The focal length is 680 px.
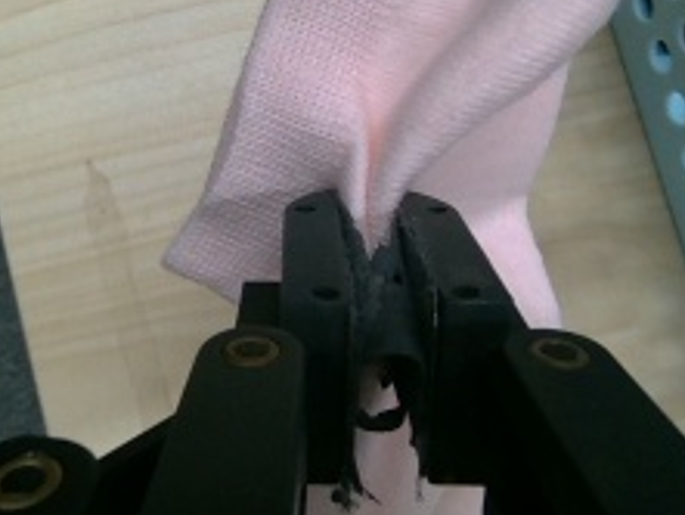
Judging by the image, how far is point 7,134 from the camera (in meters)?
0.196

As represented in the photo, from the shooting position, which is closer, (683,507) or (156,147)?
(683,507)

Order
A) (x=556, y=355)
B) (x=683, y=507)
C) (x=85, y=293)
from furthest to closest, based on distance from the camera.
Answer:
(x=85, y=293) → (x=556, y=355) → (x=683, y=507)

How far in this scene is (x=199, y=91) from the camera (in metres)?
0.199

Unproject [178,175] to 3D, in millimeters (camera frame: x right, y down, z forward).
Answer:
(-49, -25, 198)

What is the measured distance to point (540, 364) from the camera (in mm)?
73

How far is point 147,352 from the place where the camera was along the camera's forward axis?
7.74 inches

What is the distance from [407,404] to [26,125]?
16.1 centimetres

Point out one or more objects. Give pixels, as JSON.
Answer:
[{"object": "pink cloth", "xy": [426, 76]}]

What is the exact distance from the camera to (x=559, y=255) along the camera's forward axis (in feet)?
0.669

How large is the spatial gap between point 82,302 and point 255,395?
0.147 m

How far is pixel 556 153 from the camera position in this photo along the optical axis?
0.205 m

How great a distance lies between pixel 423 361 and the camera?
0.084 metres

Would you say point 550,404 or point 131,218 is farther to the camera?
point 131,218

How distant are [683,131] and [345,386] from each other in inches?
5.76

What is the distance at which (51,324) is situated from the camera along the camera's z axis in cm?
19.5

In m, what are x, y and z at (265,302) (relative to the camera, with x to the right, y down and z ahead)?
(-0.010, 0.006, 0.088)

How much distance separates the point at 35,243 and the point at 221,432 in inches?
6.24
